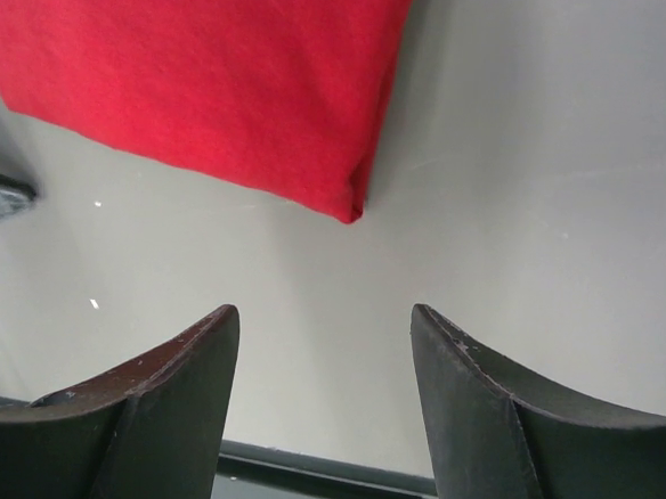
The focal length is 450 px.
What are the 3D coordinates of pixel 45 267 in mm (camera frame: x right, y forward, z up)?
(-224, 345, -14)

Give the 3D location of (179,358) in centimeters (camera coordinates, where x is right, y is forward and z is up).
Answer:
(-3.3, 9.5, -2.3)

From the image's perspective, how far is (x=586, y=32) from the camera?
0.152 m

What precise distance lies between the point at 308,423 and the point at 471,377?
23.1 cm

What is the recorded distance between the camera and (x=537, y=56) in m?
0.161

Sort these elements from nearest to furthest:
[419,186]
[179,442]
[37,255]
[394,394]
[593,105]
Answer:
1. [179,442]
2. [593,105]
3. [419,186]
4. [394,394]
5. [37,255]

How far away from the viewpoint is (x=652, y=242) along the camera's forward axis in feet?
0.560

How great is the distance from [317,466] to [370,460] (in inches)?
1.83

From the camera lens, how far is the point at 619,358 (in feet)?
0.640

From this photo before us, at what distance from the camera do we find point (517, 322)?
207 millimetres

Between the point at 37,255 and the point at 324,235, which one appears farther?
the point at 37,255

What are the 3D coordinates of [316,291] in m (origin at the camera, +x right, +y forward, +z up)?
(-0.009, 0.247, -0.023)

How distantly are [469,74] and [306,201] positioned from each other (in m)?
0.083

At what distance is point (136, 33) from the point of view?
0.189m

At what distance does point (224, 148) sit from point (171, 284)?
0.134 m

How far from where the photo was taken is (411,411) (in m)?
0.257

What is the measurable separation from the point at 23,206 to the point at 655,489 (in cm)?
35.4

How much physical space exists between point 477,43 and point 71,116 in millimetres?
203

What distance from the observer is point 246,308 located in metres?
0.274

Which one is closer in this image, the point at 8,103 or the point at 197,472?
the point at 197,472

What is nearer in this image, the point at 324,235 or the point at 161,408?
the point at 161,408

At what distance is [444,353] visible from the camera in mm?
108

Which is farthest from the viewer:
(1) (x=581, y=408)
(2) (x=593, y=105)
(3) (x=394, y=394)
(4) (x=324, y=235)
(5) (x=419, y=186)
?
(3) (x=394, y=394)
